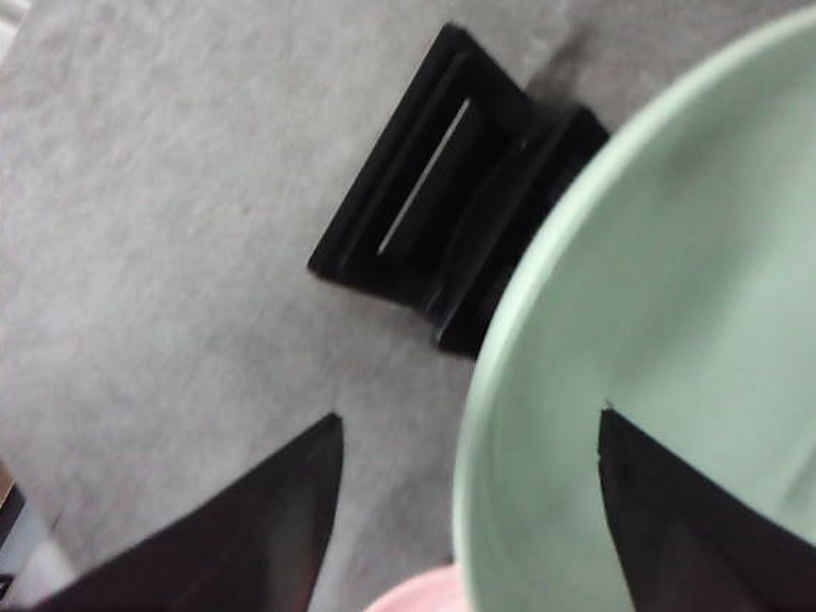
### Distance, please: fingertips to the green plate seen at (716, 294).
~3.6 in

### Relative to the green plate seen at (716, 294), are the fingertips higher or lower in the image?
lower

